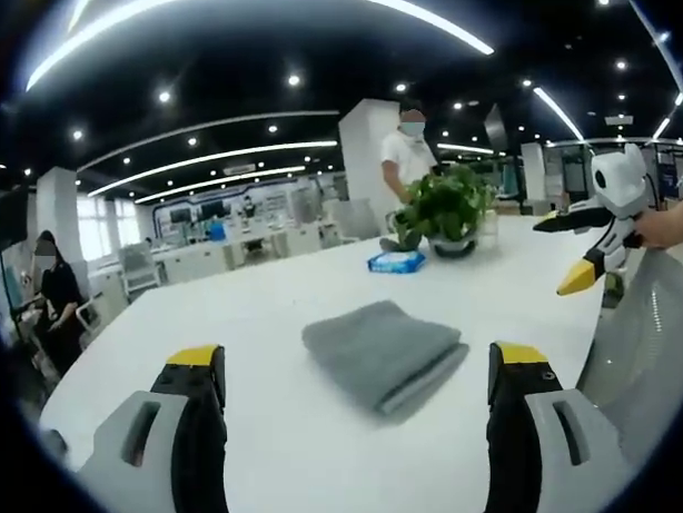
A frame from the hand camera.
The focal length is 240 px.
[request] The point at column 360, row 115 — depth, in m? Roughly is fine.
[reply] 3.64m
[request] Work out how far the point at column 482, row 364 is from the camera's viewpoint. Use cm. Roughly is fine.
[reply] 26cm
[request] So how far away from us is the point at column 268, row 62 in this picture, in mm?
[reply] 2154mm
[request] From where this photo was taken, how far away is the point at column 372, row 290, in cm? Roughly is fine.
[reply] 61cm
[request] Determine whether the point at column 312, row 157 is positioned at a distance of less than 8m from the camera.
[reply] yes
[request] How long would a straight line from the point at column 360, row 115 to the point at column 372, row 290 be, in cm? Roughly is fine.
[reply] 399cm
